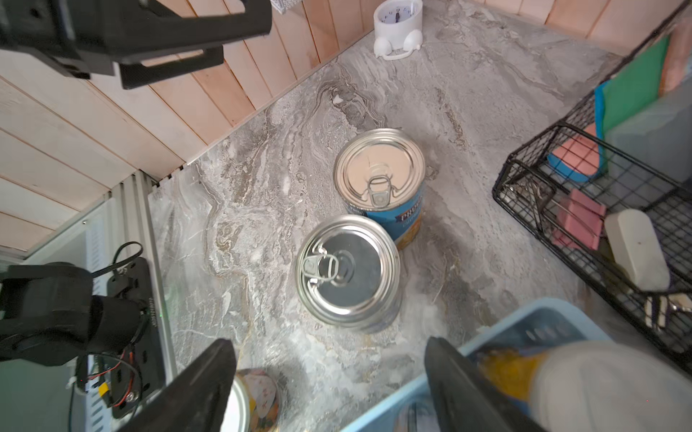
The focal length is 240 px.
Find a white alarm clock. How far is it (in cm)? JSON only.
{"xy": [397, 15], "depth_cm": 44.9}
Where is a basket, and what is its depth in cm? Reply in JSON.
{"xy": [541, 198], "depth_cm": 27.5}
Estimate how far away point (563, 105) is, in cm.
31.7
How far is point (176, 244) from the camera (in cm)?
40.3
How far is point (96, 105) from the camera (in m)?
0.393
